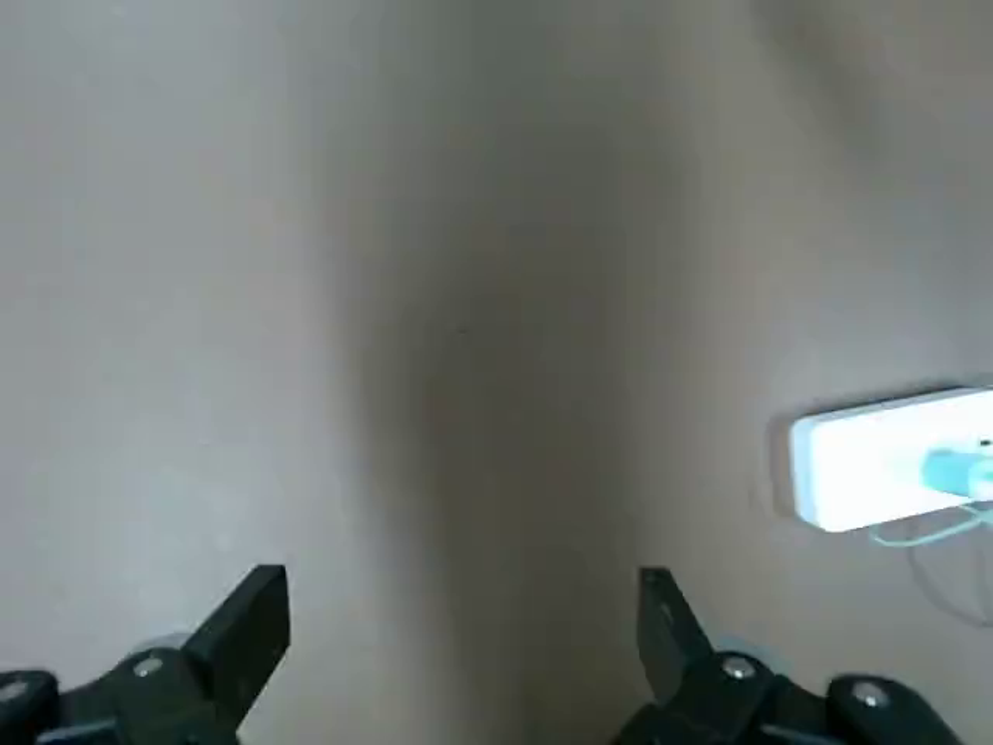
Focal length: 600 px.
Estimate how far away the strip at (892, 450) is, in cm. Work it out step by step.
Real span ≈ 9.1 cm
Opposite edges: (883, 403), (905, 517)
Span in the image = sqrt((905 - 883)^2 + (517 - 403)^2) = 116 px
Depth = focal length * real span / span in the image = 600 * 9.1 / 116 = 47.1 cm
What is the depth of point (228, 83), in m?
0.385
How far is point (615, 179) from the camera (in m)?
0.436
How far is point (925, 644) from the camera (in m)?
0.509
